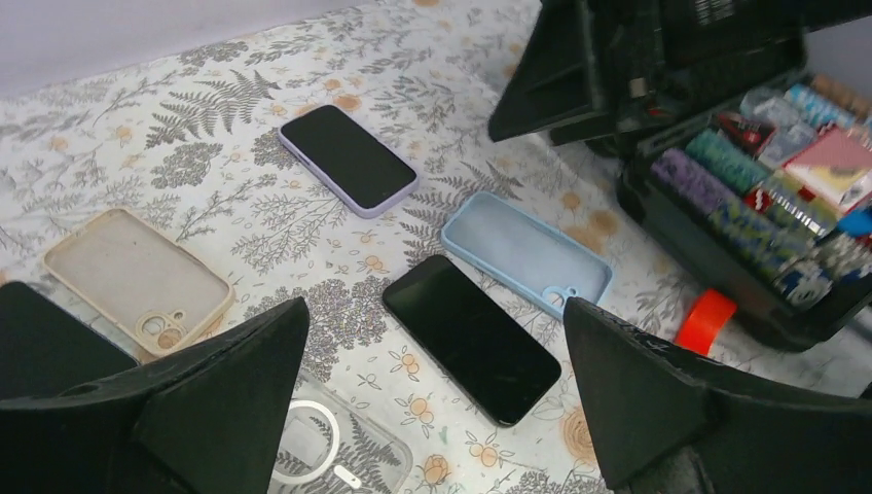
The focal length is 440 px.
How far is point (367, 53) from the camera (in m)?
0.561
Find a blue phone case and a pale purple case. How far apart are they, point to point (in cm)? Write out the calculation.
Blue phone case: at (513, 246), depth ≈ 41.1 cm
Pale purple case: at (367, 213), depth ≈ 41.0 cm
Difference across the image ≈ 13.9 cm
Depth difference = 41.1 − 41.0 = 0.1 cm
Total distance = √(difference across the image² + depth difference²) = √(13.9² + 0.1²) = 13.9 cm
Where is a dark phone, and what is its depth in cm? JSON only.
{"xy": [56, 355], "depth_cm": 31.5}
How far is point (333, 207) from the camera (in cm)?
42.1
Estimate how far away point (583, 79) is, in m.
0.222
